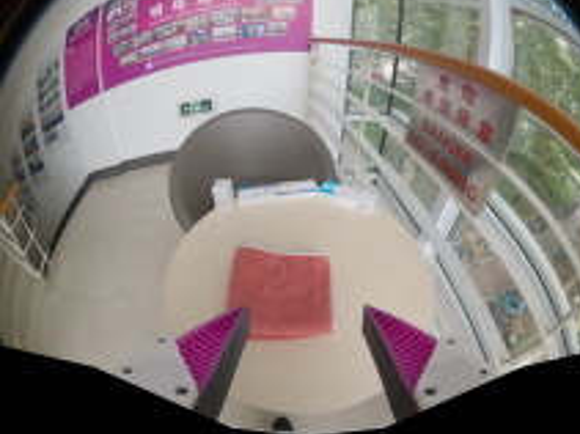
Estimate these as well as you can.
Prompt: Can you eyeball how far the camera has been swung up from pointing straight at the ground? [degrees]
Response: 46°.

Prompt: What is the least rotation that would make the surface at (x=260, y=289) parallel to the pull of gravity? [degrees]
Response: 88°.

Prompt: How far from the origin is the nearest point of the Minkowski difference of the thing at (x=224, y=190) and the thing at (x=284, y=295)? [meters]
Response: 0.17 m.

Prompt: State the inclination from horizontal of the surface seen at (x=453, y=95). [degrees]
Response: 90°.

